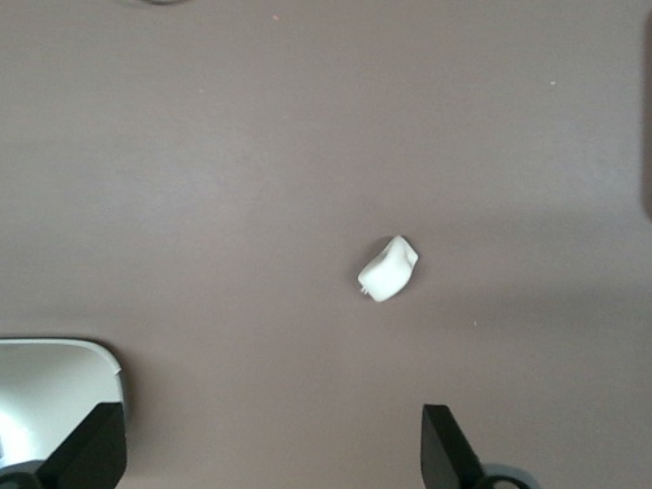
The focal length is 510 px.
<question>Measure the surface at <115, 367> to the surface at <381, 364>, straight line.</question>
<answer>28.0 cm</answer>
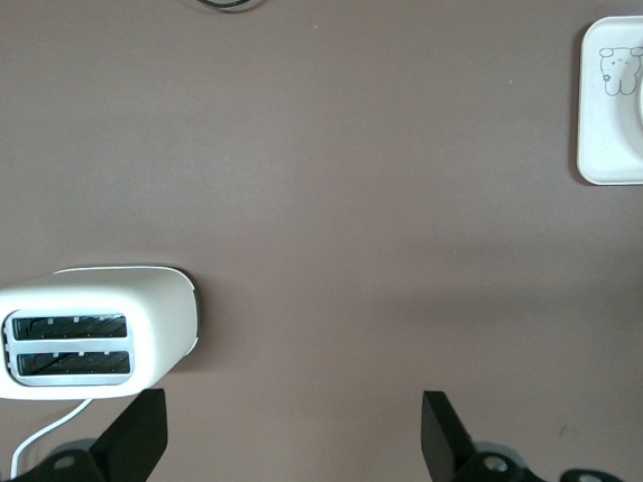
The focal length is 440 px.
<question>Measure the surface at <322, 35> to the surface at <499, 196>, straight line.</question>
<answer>32.9 cm</answer>
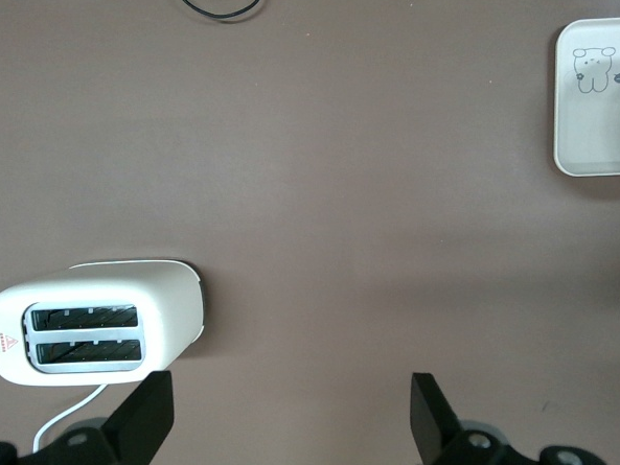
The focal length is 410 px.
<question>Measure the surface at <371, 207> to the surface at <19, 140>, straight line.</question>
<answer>54.2 cm</answer>
